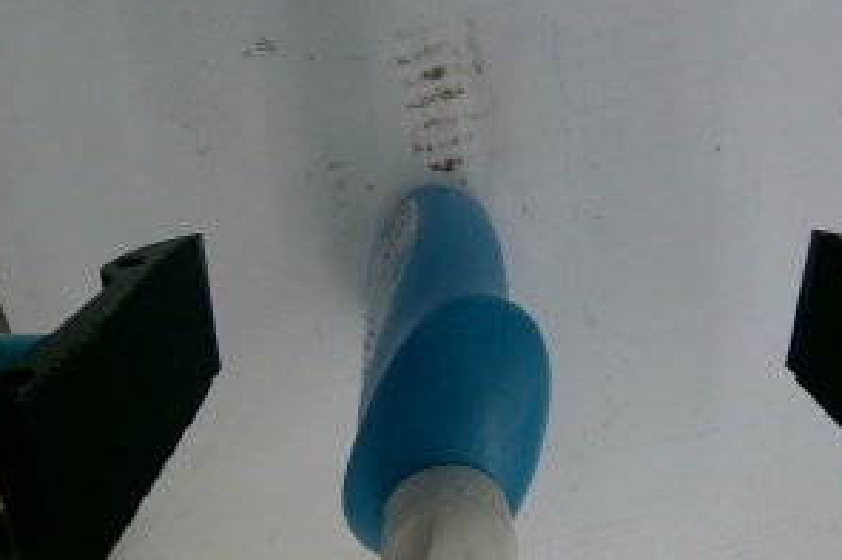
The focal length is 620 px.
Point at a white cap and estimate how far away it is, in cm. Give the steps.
Pixel: (450, 524)
Edges: (385, 513), (507, 513)
Size in the image = 507 − 385 = 122 px
True size ≈ 2.9 cm
Distance = focal length × true size ÷ size in the image = 620 × 2.9 ÷ 122 = 14.7 cm
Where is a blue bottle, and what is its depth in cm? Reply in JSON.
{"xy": [453, 405], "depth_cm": 15.8}
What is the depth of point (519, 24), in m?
0.296
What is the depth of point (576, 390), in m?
0.356
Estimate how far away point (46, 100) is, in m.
0.290
